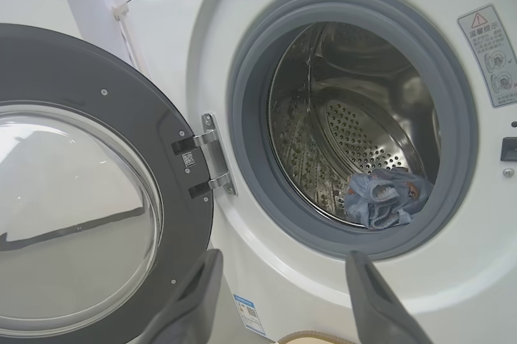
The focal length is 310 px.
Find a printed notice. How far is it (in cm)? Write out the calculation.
Location: (482, 27)
Edge pixels: (475, 11), (513, 103)
Size in pixels = sqrt((513 - 475)**2 + (103 - 11)**2) = 100 px
True size ~ 7.9 cm
Depth = focal length * true size / size in pixels = 310 * 7.9 / 100 = 24.5 cm
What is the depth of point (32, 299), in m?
0.385
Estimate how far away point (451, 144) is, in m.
0.286
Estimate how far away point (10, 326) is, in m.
0.385
